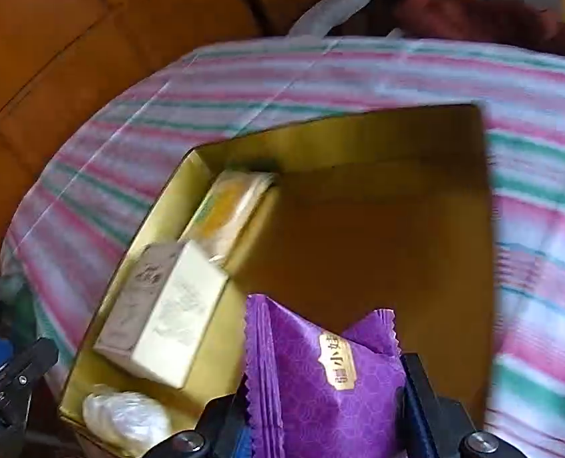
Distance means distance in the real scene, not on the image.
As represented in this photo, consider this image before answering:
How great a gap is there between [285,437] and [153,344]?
0.194m

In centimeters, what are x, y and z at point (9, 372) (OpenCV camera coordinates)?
(-16.7, 8.1, 19.6)

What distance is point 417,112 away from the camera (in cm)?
28.3

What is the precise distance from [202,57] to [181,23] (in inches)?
14.04

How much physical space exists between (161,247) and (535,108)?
33.7 centimetres

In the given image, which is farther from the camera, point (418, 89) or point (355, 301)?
point (418, 89)

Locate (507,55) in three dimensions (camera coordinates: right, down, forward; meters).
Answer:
(0.236, -0.194, 0.367)

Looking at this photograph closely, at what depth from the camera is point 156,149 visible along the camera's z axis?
22.00 inches

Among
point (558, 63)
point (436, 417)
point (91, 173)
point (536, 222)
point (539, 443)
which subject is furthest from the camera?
point (91, 173)

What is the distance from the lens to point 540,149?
0.273 meters

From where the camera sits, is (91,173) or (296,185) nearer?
(296,185)

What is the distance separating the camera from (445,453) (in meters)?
0.071

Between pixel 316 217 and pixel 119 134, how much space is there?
489 millimetres

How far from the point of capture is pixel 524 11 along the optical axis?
41.3 centimetres

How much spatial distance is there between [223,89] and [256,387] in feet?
1.840

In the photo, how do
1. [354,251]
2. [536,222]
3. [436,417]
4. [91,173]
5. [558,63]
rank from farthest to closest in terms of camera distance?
[91,173]
[558,63]
[354,251]
[536,222]
[436,417]

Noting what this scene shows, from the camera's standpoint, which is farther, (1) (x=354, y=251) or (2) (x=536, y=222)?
(1) (x=354, y=251)

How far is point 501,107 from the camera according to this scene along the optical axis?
12.60 inches

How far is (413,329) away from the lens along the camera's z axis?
23.5 centimetres

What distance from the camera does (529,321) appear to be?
0.202m

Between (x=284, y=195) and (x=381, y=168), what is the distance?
88mm

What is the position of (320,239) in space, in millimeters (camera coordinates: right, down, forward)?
(29, 8, 314)

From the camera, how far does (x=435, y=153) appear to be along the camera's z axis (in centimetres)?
30.6
